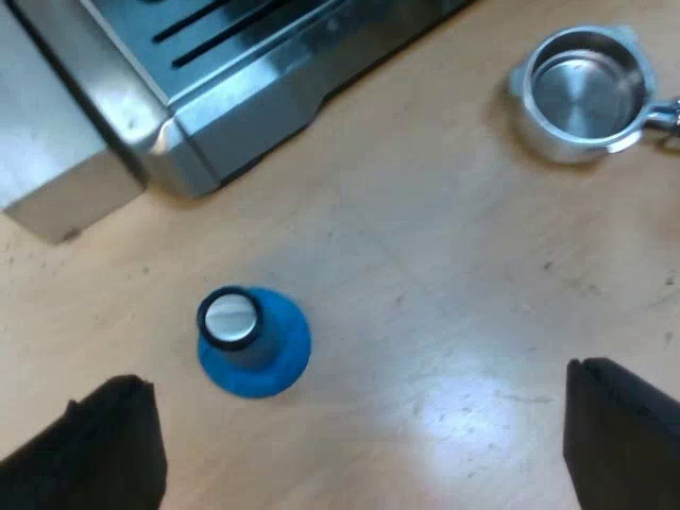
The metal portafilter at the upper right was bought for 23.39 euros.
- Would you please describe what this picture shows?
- A wooden-toned tabletop holds a blue disc with a silver-topped cylinder, a metal portafilter and part of a metal machine, with dark gripper fingers at the lower edges.
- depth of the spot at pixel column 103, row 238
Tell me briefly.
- Roughly 31.3 centimeters from the viewpoint.
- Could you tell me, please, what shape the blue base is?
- The blue base is round.
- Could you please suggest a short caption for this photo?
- Coffee-making gear on a worktop
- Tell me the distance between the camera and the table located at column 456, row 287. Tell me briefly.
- Maybe 30.8 centimeters.
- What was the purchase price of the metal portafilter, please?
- 23.39 euros
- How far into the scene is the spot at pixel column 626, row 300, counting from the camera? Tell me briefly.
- Around 30.7 centimeters.
